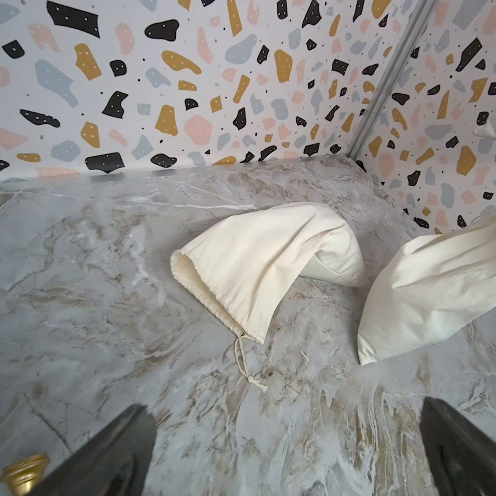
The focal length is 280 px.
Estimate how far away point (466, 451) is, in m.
0.070
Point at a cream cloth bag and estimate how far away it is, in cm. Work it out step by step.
Position in the image: (450, 274)
Endpoints: (440, 235), (489, 309)
Apparent size = √((489 - 440)² + (309 - 235)²) = 89 px
True size ≈ 9.6 cm
Distance from the camera = focal length · true size / apparent size = 280 · 9.6 / 89 = 30.2 cm
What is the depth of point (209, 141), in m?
0.564
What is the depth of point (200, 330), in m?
0.363
